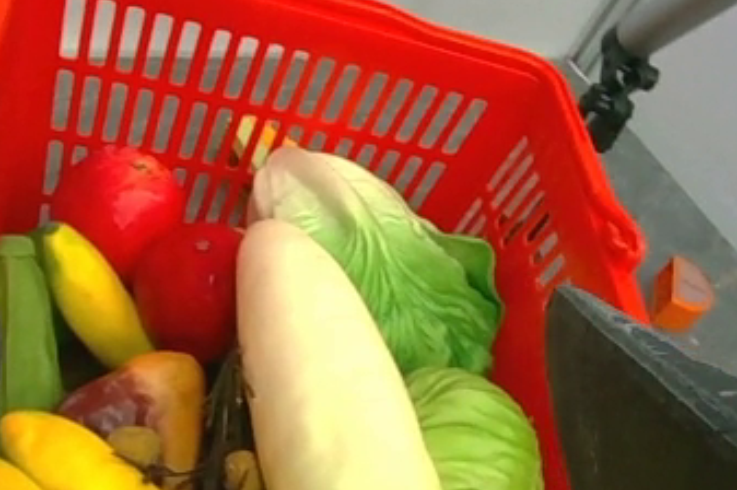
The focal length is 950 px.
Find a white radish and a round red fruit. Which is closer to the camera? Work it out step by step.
White radish: at (344, 462), depth ≈ 34.7 cm
Round red fruit: at (119, 200), depth ≈ 51.5 cm
Depths: 34.7 < 51.5
Answer: white radish
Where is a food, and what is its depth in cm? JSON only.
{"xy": [473, 423], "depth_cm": 40.9}
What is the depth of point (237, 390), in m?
0.408
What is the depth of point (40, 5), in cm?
49.4
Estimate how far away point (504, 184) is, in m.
0.548
